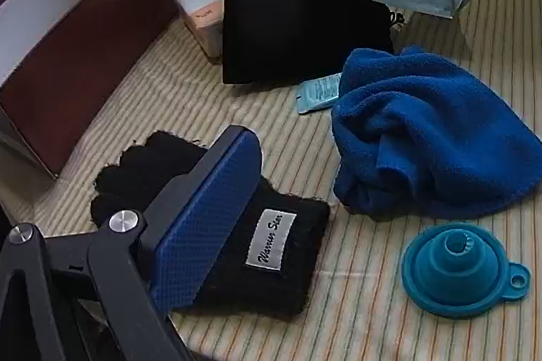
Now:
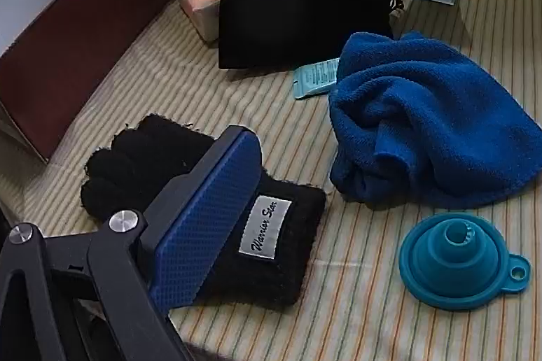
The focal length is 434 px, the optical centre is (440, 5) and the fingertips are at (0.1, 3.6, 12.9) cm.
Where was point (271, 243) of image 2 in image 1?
[277, 255]
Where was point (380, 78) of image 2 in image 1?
[381, 93]
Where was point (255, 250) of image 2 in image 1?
[262, 262]
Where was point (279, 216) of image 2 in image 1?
[284, 228]
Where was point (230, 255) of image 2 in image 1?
[237, 264]
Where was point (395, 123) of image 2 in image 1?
[396, 137]
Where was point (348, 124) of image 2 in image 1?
[350, 138]
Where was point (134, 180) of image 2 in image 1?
[142, 195]
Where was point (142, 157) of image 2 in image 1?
[150, 173]
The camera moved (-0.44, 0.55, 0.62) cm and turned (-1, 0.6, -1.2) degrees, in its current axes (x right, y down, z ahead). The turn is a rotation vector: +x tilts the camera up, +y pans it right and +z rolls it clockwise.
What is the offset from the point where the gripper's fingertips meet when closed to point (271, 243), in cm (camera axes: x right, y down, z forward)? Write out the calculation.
In image 1: (277, 255)
Lens distortion: too large to triangulate
Depth by eye ≈ 19.5 cm
Right of the camera ≈ -9.1 cm
Down from the camera ≈ 12.9 cm
From the fingertips = (right, down, depth) - fingertips = (-9.1, 12.9, 19.5) - (0.1, 3.6, 12.9) = (-9.2, 9.3, 6.6) cm
If I closed now, would that point be between the fingertips? no
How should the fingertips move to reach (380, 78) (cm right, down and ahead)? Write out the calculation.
In image 1: (381, 93)
Lens distortion: small
Corrected for the turn = (381, 93) rotated by (1, -0.6, 1.2) degrees = (375, 84)
Parallax in y = 84 - 78 = 6 px, too small to triangulate
Depth by eye ≈ 26.9 cm
Right of the camera = (x - centre x) · depth / focal length = (380 - 440) · 26.9 / 434 = -3.7 cm
Down from the camera = (y - centre y) · depth / focal length = (78 - 5) · 26.9 / 434 = 4.5 cm
From the fingertips = (right, down, depth) - fingertips = (-3.7, 4.5, 26.9) - (0.1, 3.6, 12.9) = (-3.8, 0.9, 14.0) cm
If I closed now, would that point be between the fingertips? no
